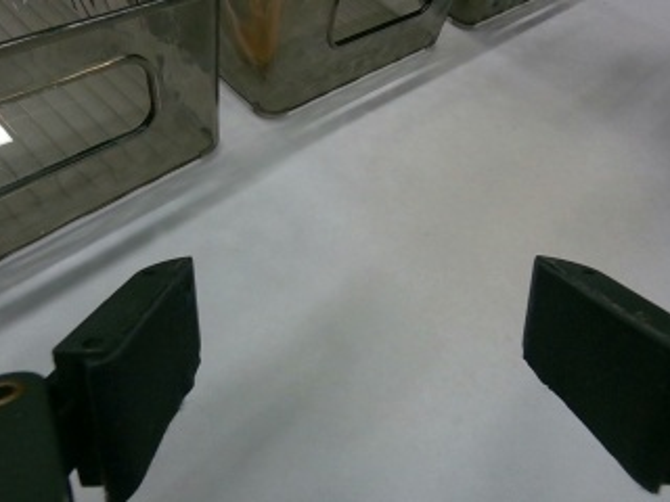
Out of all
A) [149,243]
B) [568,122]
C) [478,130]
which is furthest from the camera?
[568,122]

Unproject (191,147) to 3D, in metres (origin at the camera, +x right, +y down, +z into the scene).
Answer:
(-0.063, -0.045, 0.197)

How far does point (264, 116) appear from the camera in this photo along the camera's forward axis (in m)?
0.232

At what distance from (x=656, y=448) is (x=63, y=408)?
0.285 feet

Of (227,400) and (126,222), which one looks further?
(126,222)

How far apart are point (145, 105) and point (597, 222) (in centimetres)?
21.9

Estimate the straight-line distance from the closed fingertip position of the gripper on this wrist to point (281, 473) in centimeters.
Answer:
7.1

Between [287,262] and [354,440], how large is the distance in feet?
0.237

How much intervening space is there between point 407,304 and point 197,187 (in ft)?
0.337

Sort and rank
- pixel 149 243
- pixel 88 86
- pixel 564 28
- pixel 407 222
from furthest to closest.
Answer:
pixel 564 28 > pixel 407 222 > pixel 149 243 > pixel 88 86

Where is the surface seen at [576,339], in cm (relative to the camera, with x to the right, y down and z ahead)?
(4.4, 1.6, 8.3)

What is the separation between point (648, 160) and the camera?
0.276 m

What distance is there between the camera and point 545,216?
230 mm

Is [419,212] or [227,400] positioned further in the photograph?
[419,212]

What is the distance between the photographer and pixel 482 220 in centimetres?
21.9

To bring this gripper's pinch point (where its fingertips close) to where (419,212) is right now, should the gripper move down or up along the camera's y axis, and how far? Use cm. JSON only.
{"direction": "up", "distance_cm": 2.6}

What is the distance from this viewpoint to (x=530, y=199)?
234 millimetres

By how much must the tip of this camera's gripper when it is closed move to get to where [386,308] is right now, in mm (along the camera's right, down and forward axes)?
(13, 15, 67)

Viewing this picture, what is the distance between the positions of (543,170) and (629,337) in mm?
201

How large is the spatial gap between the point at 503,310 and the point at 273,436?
4.21 inches

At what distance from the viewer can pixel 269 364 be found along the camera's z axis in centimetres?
15.9

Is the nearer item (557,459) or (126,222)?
(557,459)

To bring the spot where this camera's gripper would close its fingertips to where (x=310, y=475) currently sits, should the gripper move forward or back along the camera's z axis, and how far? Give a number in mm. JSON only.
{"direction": "forward", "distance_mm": 27}

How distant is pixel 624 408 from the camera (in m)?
0.073

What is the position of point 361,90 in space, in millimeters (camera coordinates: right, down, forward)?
(15, -91, 259)

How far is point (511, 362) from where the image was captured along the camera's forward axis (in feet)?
0.582

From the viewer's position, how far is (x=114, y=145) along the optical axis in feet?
0.535
